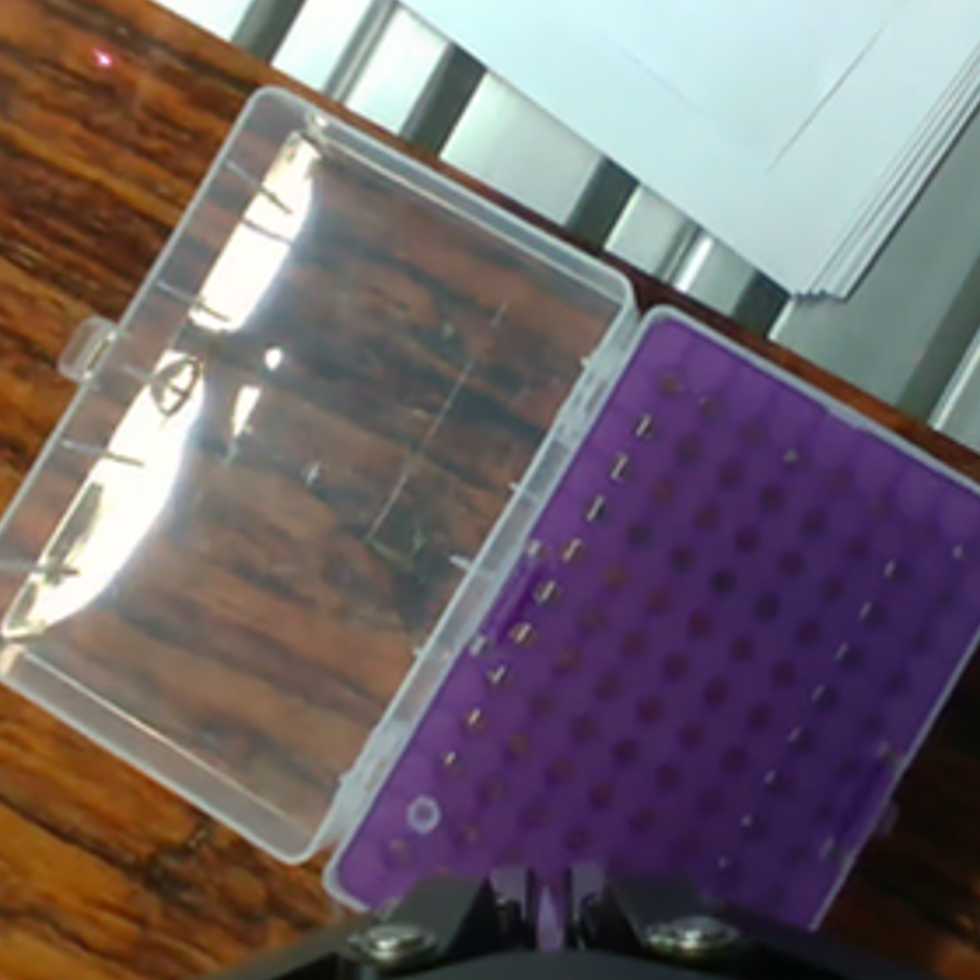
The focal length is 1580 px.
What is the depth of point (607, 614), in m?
0.285
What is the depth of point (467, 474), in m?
0.328
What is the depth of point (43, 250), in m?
0.327
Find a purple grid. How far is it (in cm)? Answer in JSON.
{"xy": [694, 687], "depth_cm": 28.5}
